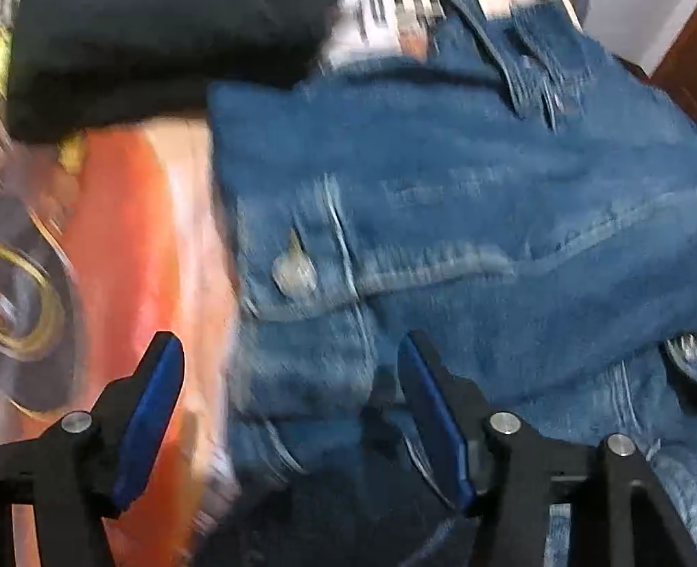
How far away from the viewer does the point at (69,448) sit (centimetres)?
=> 6.1
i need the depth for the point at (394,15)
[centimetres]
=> 30.3
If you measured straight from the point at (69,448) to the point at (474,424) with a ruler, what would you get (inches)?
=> 3.1
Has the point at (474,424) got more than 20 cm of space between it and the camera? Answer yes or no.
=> no
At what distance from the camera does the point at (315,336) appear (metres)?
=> 0.167
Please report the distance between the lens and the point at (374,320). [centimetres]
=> 17.0
